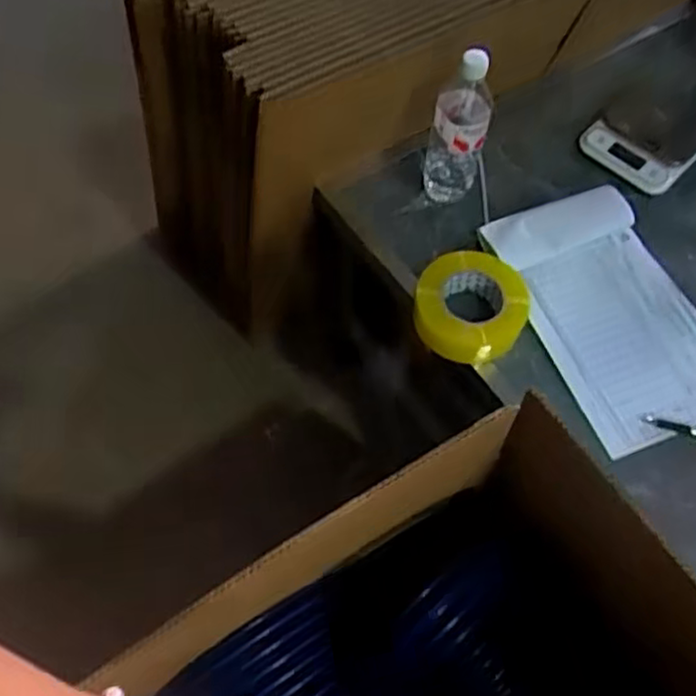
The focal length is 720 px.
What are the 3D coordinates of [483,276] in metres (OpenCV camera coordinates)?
(0.171, -0.090, 0.906)

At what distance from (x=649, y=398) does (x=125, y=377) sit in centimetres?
111.5

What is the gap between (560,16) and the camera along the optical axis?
3.303 feet

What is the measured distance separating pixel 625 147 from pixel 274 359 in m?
0.697

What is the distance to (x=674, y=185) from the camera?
3.407ft

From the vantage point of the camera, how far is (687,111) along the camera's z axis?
1.101m

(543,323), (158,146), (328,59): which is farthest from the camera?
(158,146)

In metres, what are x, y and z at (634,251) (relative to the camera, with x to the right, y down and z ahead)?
(0.389, -0.131, 0.980)

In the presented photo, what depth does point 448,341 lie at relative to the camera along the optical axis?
888mm

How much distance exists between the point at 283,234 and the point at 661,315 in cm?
57.8

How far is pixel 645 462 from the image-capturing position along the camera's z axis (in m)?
0.847

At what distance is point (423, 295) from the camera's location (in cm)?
84.0

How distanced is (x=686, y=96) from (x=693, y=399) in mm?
521

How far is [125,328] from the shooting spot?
1591 millimetres

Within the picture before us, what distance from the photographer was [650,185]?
3.422 ft

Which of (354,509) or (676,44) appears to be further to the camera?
(676,44)

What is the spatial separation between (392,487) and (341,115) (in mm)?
483

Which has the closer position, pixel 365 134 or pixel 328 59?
pixel 328 59

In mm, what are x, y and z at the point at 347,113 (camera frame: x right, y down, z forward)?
(-1, -295, 906)

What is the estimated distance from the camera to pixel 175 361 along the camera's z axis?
61.21 inches

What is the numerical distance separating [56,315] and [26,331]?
8.7cm

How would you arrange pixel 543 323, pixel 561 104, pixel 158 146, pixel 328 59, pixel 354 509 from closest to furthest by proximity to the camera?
pixel 354 509
pixel 328 59
pixel 543 323
pixel 561 104
pixel 158 146
